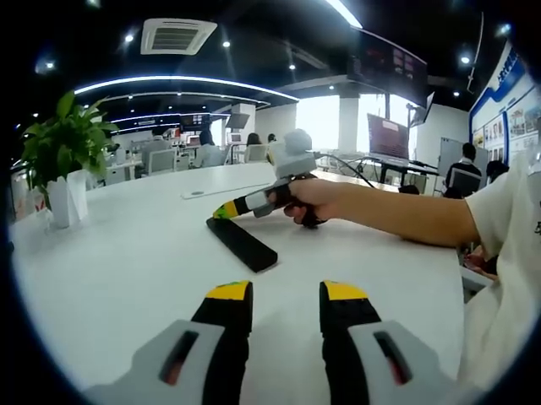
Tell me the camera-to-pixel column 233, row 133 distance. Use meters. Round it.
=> 3.5 m
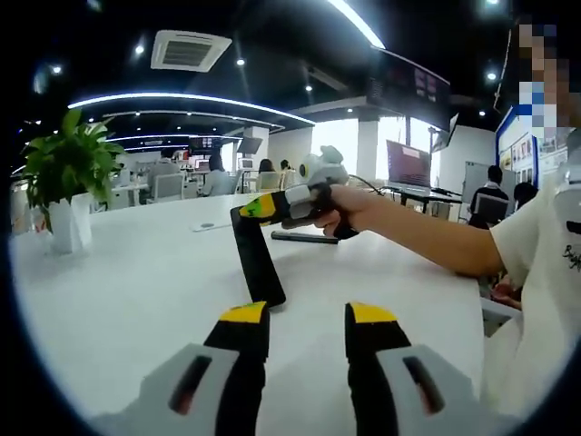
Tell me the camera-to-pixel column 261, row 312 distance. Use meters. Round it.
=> 0.1 m
